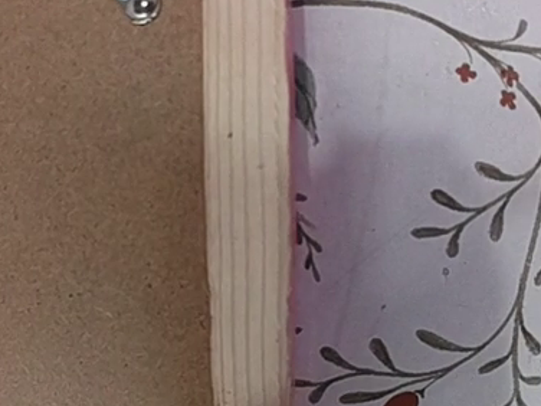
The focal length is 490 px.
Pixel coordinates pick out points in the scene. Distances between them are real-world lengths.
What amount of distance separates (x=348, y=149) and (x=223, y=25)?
0.114ft

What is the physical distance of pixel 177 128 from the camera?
0.304 feet

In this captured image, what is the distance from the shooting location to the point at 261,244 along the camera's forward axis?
8.8 cm

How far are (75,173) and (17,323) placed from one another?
0.123 feet

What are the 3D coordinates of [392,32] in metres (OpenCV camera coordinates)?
(0.025, -0.035, 0.095)

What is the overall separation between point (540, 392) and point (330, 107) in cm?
8.2

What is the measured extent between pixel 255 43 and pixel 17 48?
5.2cm

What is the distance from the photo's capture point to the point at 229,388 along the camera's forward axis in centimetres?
9.0

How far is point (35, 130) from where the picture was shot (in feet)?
0.308

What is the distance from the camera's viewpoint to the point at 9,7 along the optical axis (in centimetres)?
9.1

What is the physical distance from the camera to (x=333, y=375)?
0.336 feet

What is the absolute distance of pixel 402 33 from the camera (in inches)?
3.73

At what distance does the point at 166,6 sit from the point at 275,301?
61mm

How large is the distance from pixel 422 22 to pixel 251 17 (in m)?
0.036

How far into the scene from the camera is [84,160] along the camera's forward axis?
0.094 metres

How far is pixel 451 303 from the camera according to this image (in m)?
0.098

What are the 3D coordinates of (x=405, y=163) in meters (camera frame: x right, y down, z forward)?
(0.027, -0.008, 0.097)

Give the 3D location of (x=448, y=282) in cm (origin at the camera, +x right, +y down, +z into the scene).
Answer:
(3.8, 1.7, 9.8)
